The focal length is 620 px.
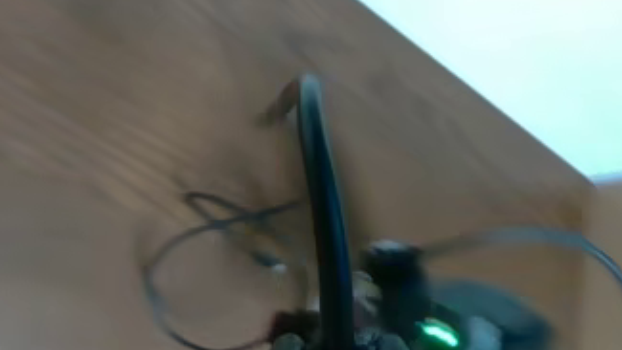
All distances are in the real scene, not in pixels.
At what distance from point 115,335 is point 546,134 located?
0.741m

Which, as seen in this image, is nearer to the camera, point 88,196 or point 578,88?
point 88,196

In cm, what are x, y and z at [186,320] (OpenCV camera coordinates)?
(-11.3, 13.2, 58.0)

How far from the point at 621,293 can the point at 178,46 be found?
80.4 centimetres

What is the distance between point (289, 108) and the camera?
68.5 cm

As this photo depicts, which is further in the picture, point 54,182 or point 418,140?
point 418,140

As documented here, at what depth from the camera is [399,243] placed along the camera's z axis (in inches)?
30.35

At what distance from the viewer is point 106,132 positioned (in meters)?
0.551

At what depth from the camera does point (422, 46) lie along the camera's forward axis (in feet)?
2.758

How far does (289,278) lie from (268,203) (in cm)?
8.1

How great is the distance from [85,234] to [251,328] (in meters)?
0.189

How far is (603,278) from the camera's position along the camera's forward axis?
1.023m

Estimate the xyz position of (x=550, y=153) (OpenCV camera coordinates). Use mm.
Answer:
(408, -36, 1038)

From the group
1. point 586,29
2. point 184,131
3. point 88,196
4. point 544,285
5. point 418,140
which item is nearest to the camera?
point 88,196

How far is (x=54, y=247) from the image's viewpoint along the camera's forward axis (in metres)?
0.514

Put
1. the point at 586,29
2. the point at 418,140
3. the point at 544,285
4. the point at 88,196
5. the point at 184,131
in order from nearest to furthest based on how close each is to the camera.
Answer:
the point at 88,196, the point at 184,131, the point at 586,29, the point at 418,140, the point at 544,285

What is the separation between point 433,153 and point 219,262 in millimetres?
360

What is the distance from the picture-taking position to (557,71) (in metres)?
0.826

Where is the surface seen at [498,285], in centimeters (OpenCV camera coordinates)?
(27.2, 16.0, 89.3)

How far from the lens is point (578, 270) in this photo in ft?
3.447

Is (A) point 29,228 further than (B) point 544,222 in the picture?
No

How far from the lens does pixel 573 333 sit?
3.308 ft

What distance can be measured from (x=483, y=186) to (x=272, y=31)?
15.91 inches
